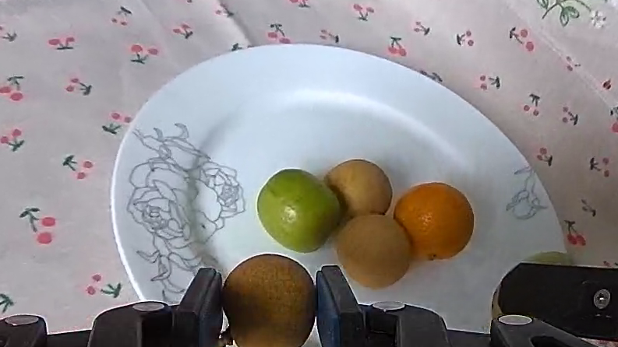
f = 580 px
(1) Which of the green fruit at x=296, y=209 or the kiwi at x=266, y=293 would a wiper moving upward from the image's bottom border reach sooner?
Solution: the kiwi
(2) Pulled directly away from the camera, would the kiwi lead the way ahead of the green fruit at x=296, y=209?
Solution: no
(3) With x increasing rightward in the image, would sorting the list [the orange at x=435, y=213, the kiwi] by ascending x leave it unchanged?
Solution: no
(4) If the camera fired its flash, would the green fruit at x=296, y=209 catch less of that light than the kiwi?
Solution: yes
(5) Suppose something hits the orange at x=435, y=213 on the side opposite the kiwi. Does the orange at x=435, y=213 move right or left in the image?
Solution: left
